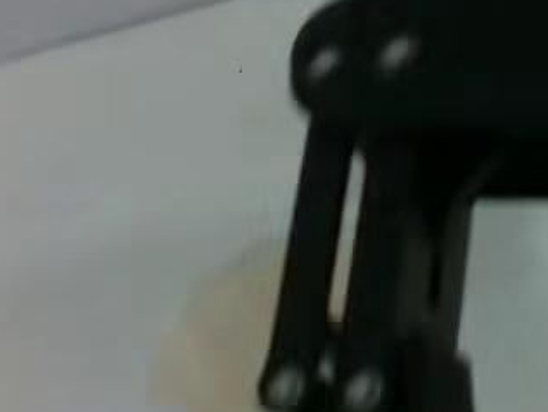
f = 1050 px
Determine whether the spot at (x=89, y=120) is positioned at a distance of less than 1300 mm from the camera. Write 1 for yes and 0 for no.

1

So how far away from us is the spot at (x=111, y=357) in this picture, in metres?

0.393 m from the camera.

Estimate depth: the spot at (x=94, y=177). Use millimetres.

Approximately 528 mm.

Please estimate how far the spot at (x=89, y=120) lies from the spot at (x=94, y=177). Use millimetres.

Just about 74 mm.

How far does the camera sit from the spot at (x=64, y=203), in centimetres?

It's roughly 51.3 cm from the lens.

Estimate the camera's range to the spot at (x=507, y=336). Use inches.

I'd estimate 13.2 in.

